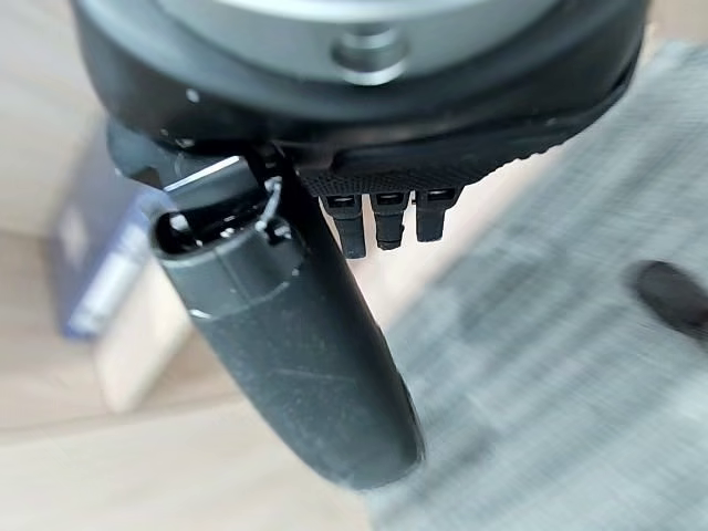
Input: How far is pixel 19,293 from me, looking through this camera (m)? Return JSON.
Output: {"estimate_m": 0.431}
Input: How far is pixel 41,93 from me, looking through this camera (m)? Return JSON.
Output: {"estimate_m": 0.405}
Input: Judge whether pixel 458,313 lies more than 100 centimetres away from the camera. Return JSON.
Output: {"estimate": false}
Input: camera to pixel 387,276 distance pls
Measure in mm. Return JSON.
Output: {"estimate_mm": 661}
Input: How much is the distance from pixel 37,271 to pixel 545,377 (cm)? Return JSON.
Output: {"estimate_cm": 77.2}
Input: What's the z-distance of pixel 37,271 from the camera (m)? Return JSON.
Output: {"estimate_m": 0.469}
